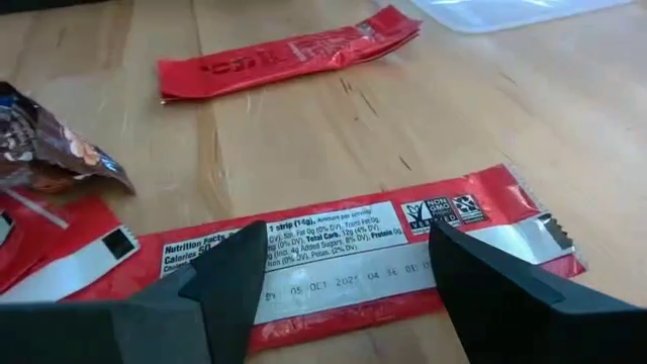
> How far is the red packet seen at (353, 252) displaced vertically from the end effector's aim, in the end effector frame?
Down by 0.7 cm.
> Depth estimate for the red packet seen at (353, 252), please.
~11.4 cm.
